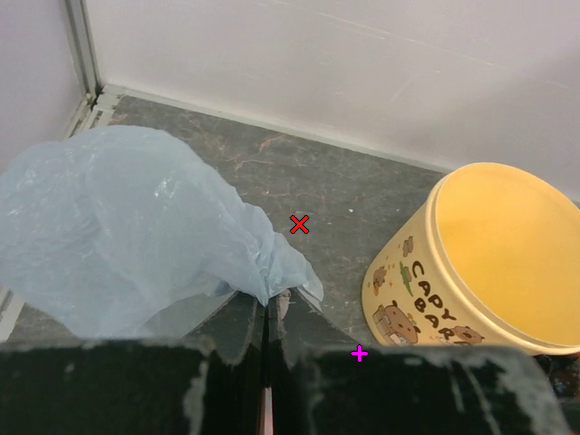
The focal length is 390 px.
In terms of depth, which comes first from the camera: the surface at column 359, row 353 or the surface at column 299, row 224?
the surface at column 359, row 353
